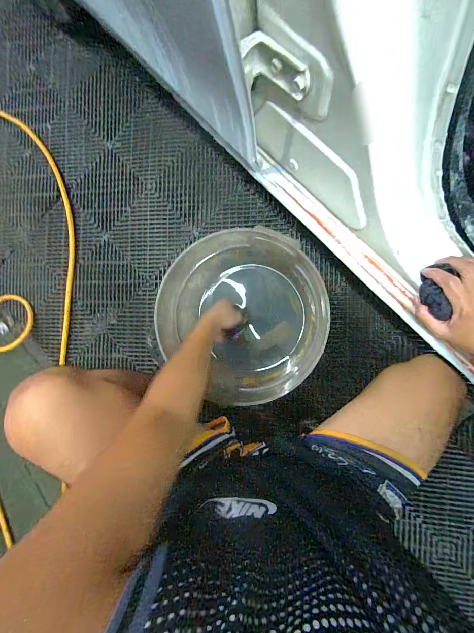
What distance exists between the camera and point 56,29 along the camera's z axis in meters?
0.869

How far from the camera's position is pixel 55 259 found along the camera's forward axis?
0.896 metres

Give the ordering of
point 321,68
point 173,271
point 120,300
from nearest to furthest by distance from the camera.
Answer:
point 321,68 < point 173,271 < point 120,300

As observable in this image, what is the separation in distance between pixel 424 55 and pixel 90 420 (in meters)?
0.542

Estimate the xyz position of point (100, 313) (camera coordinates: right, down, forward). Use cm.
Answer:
(-41.5, -0.8, 87.3)

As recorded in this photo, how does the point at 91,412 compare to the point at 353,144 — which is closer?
the point at 353,144

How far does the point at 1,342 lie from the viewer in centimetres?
91.1

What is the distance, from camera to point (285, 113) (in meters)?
0.401

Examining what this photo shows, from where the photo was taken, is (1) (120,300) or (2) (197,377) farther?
(1) (120,300)

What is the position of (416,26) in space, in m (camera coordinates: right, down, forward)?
(0.158, -0.255, 0.252)

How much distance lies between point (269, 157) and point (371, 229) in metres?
0.218

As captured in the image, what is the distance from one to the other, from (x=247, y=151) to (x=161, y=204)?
475 millimetres

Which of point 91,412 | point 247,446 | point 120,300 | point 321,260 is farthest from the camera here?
point 120,300

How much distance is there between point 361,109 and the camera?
30.4 cm

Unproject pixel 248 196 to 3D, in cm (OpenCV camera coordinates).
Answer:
(3.2, -33.7, 80.8)

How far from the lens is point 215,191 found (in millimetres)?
827

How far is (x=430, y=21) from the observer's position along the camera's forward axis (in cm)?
24.5

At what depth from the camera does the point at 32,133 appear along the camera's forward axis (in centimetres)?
89.9

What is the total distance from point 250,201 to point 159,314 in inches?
17.99

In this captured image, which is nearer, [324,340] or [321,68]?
[321,68]

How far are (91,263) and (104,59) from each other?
0.604 m

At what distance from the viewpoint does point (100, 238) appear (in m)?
0.874

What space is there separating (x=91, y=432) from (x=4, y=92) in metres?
1.172
